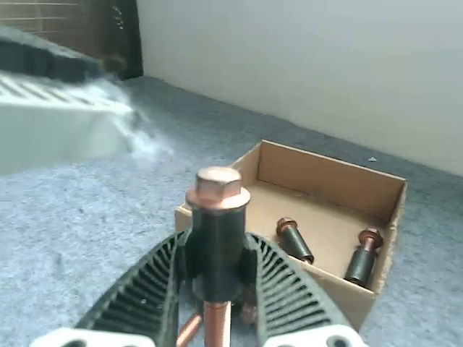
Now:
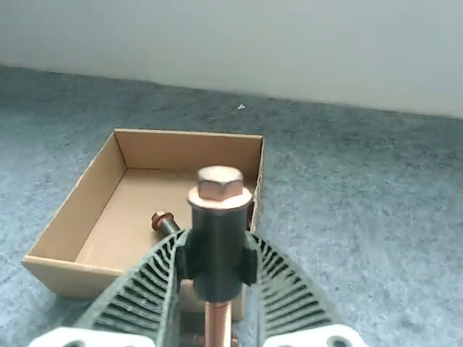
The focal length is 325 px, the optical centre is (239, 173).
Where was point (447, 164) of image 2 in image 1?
out of view
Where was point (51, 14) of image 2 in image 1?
[227, 50]
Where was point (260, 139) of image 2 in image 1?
[402, 182]
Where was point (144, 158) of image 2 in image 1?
[277, 173]
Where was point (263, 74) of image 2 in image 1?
[403, 134]
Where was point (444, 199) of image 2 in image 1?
out of view
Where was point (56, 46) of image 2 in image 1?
[219, 77]
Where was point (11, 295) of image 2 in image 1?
[143, 244]
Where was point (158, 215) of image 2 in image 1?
[285, 220]
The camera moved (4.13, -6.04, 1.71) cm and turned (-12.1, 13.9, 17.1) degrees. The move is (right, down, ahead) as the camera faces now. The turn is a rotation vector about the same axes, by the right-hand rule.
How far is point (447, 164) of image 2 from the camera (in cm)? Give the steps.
Match in image 1: out of view, so can't triangulate
Estimated depth ≈ 33.1 cm
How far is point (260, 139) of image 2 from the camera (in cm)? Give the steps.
Match in image 1: (402, 182)
Lens distortion: small
Without the rotation = (402, 182) rotated by (12.1, -13.9, -17.1) degrees = (302, 81)
Parallax in y = 81 - 139 = -58 px
Pixels from centre = 81 - 173 = -92 px
Depth = (focal length · move down - pixels from centre · move ahead) / parallax = (325 · (-6.04) - (-92) · 1.71) / (-58) = (-1963 - (-157.32)) / (-58) = -1805.68 / (-58) = 31.1 cm
